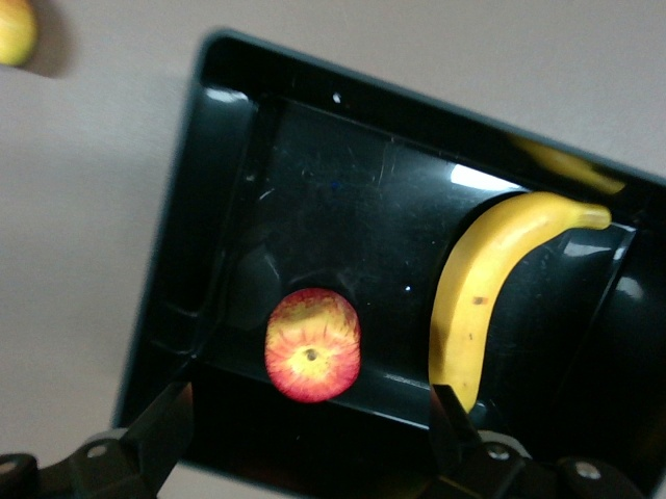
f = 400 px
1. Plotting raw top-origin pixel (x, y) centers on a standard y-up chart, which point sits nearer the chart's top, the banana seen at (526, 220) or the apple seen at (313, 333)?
The apple
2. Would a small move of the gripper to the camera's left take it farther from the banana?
Yes
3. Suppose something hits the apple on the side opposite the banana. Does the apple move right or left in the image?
Right
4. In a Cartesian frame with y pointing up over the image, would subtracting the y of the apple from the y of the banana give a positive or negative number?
Positive
